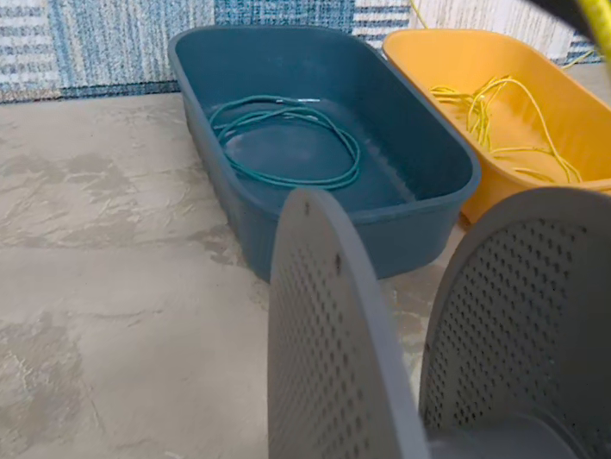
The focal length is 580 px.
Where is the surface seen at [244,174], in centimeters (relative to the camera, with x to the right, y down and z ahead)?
(-4.1, -3.7, 45.1)

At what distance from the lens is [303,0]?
58.9cm

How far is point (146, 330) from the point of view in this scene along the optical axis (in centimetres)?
34.0

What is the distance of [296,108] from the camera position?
0.53m

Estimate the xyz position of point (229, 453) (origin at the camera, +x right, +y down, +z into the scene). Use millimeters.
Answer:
(-34, 101, 284)

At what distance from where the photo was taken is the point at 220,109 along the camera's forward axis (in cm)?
50.0

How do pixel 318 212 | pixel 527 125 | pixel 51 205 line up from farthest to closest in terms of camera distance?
1. pixel 527 125
2. pixel 51 205
3. pixel 318 212

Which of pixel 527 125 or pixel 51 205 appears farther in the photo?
pixel 527 125

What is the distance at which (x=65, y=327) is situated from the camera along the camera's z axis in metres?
0.34

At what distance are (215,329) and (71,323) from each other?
0.07m

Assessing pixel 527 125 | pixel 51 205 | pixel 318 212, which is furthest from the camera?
pixel 527 125

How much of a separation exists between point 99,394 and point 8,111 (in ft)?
0.90

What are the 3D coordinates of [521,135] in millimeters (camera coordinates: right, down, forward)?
(212, -87, 545)

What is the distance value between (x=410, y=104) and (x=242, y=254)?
0.17m

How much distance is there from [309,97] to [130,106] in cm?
14.7

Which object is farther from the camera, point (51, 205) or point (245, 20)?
point (245, 20)

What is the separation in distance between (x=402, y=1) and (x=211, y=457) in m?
0.50

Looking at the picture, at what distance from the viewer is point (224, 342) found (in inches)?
13.22

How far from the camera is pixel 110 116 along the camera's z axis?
50.7 centimetres

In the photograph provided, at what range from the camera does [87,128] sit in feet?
1.60

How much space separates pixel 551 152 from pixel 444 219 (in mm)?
225

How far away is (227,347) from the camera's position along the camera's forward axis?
1.092 feet
